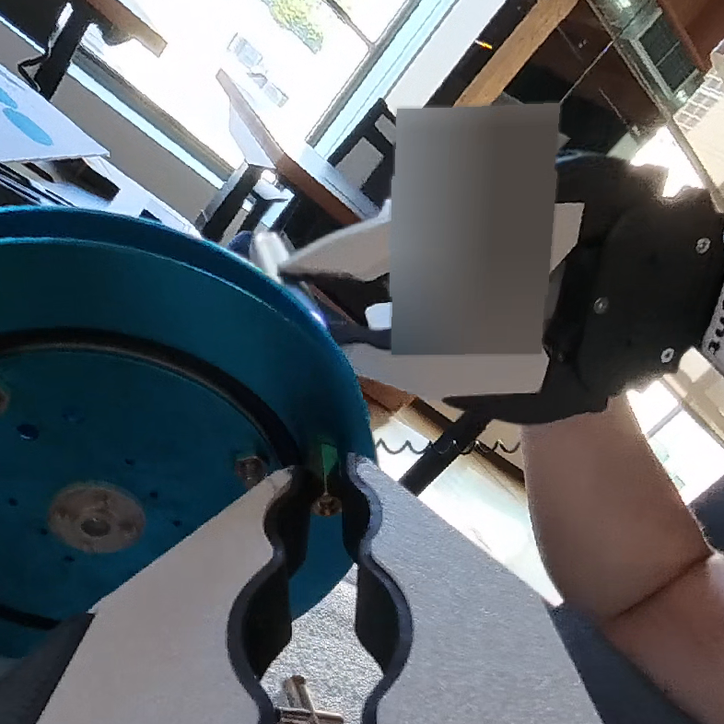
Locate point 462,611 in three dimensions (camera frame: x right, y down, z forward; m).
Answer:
(0.013, 0.032, 0.091)

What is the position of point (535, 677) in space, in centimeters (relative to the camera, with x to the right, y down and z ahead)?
(2.0, 3.6, 8.0)

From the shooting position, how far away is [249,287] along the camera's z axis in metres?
0.141

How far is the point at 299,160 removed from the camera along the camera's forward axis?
150.4 cm

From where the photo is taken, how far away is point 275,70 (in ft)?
12.199

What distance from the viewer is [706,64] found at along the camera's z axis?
13.028 ft

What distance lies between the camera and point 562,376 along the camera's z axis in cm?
28.7

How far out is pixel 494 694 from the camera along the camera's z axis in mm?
77

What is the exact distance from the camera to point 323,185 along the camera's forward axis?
4.944ft

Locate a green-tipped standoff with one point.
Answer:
[322, 465]

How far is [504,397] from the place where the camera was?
0.283 metres
